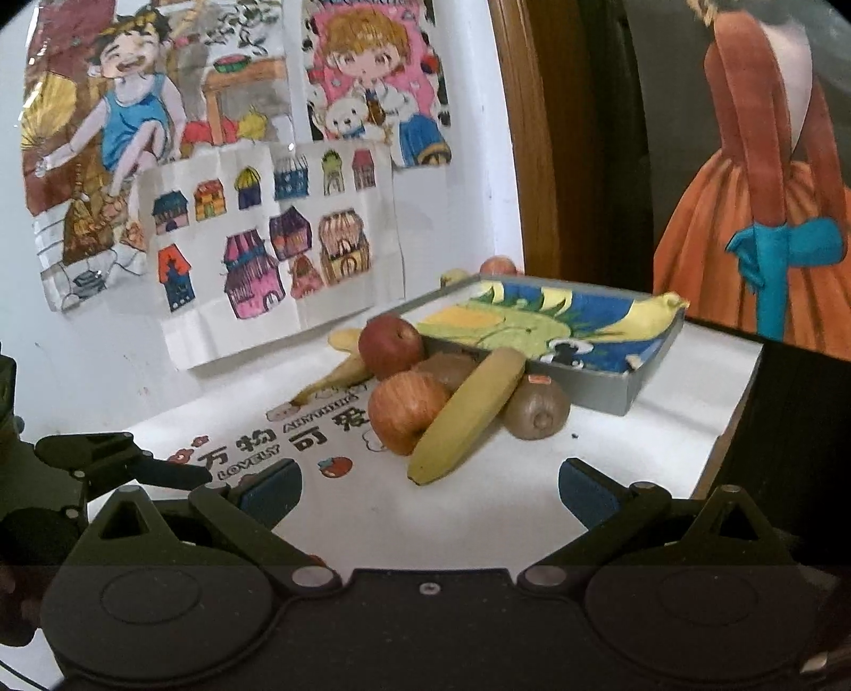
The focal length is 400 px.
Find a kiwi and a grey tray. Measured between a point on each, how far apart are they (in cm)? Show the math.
Kiwi: pixel (536, 411), depth ≈ 29.3 cm
Grey tray: pixel (607, 392), depth ≈ 30.9 cm
Offset across the image ≈ 6.8 cm
Depth offset = 30.9 - 29.3 = 1.6 cm
Total distance = √(offset across the image² + depth offset²) = √(6.8² + 1.6²) = 7.0 cm
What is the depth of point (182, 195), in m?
0.379
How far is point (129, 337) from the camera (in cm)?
38.5
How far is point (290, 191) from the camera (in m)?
0.468
